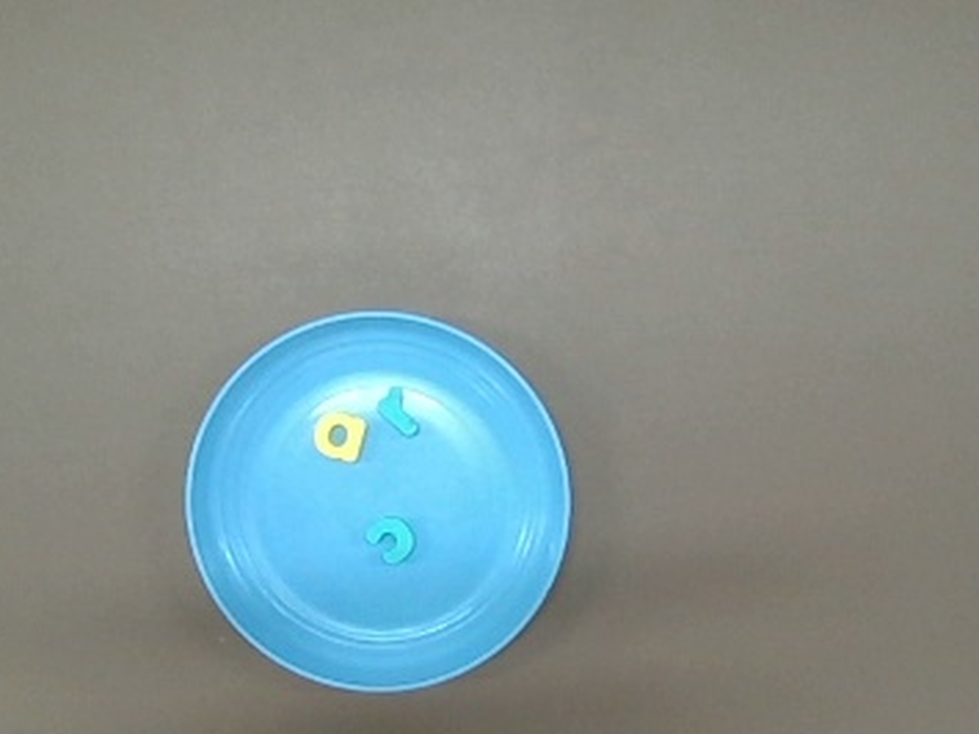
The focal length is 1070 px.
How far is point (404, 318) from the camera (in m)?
0.542
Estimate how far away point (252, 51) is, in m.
0.546
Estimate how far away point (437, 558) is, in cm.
57.2
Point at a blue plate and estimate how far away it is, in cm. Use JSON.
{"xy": [376, 503], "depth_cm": 56.9}
